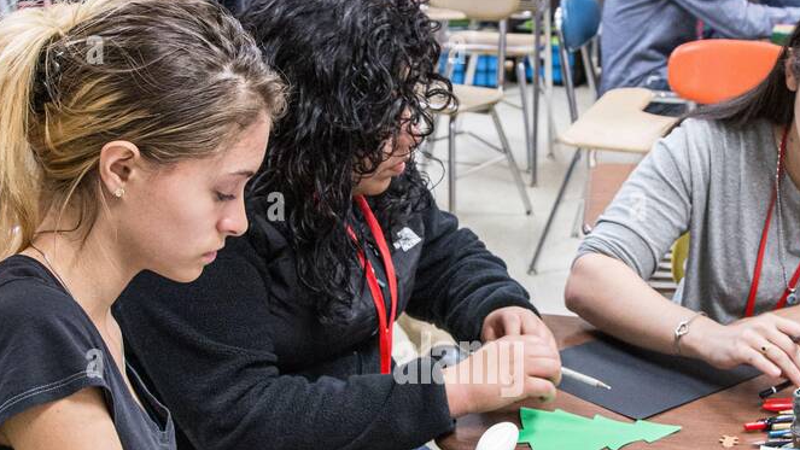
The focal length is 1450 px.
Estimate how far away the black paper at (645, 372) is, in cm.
177.3
